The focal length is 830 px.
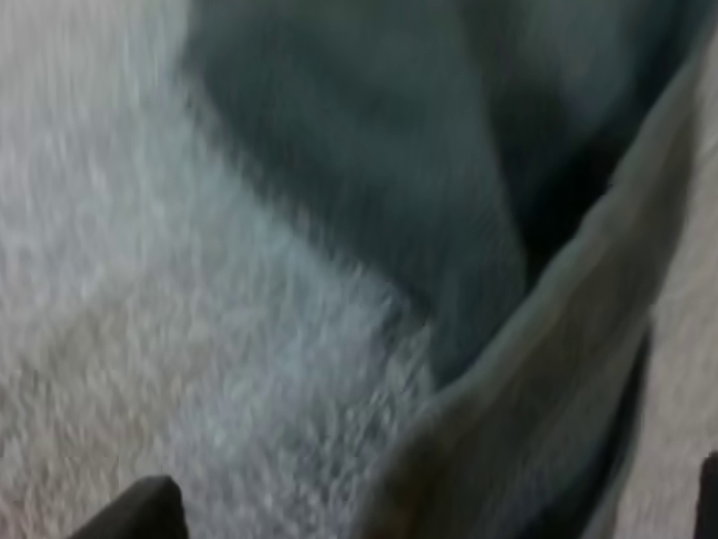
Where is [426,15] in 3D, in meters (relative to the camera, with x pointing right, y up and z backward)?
(0.016, 0.060, -0.197)

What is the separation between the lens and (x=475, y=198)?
0.19 m

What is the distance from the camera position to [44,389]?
0.734 feet

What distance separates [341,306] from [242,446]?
0.05m

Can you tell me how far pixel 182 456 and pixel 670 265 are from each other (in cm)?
15.4

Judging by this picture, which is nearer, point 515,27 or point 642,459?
point 515,27

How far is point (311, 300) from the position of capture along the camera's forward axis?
0.23 metres

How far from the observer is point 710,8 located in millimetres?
269

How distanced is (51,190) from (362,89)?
0.315 ft

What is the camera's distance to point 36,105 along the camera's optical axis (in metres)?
0.24

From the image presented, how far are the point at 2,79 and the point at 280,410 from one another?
120 mm

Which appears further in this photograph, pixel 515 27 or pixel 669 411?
pixel 669 411

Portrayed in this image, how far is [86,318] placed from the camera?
0.23m

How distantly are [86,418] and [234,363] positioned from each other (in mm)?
40

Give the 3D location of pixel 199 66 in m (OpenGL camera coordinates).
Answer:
(-0.045, 0.058, -0.241)

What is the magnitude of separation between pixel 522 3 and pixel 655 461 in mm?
135

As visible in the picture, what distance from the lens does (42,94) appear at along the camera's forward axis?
239 millimetres

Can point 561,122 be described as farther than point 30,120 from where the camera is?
No

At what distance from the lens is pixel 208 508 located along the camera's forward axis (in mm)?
223

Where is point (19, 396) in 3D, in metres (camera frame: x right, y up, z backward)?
(-0.088, -0.033, -0.223)

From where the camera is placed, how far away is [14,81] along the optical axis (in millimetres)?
239
